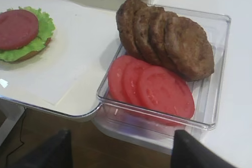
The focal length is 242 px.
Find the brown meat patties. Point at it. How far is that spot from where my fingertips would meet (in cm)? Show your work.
Where the fingertips would meet: pixel (122, 147), depth ≈ 12.2 cm
Brown meat patties: pixel (171, 40), depth ≈ 30.1 cm
Forward = object depth - fingertip depth = 30.1 - 12.2 = 17.9 cm
Right of the fingertips ≈ 6.0 cm
Down from the fingertips ≈ -9.6 cm
Total distance = sqrt(forward^2 + right^2 + down^2) = sqrt(17.9^2 + 6.0^2 + (-9.6)^2) = 21.2 cm
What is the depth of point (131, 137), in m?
0.294
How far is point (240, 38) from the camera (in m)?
0.386
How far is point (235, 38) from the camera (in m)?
0.386
